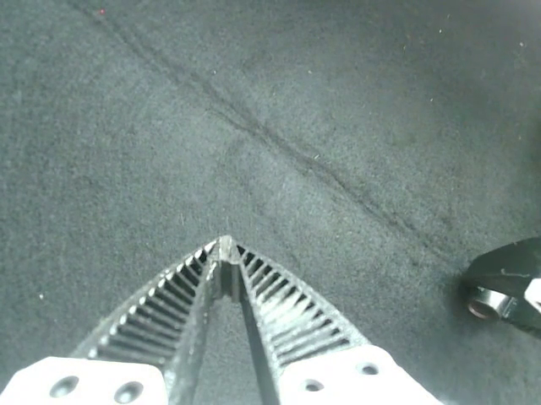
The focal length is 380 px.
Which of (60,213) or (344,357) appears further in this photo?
(60,213)

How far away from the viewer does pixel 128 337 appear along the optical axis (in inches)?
3.42

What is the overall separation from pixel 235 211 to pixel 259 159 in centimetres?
3.4

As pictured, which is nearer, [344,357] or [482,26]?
[344,357]

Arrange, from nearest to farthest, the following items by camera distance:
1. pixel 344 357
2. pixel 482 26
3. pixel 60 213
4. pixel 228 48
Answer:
pixel 344 357 → pixel 60 213 → pixel 228 48 → pixel 482 26

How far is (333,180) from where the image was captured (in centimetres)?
21.3

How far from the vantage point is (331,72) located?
0.243 meters

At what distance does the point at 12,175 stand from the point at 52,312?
2.46 inches

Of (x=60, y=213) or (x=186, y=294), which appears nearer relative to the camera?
(x=186, y=294)

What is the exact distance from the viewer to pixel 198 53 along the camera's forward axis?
220 mm

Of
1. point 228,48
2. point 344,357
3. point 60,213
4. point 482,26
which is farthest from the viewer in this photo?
point 482,26

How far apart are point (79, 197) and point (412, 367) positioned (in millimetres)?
172

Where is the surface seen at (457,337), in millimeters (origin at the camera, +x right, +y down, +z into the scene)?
(99, 72, 195)

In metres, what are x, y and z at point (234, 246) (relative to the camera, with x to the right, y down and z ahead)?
(-0.009, 0.016, 0.118)

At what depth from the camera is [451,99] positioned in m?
0.268

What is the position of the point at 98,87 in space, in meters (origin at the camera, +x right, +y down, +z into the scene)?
(-0.083, -0.055, 0.196)

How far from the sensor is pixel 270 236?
18.9 centimetres

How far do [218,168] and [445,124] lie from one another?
6.28 inches

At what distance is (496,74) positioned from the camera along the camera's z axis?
11.75 inches

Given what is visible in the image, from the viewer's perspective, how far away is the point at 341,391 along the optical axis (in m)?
0.072

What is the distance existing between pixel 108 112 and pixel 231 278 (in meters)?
0.123

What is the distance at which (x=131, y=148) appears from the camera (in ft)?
0.614

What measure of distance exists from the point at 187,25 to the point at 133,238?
0.131m
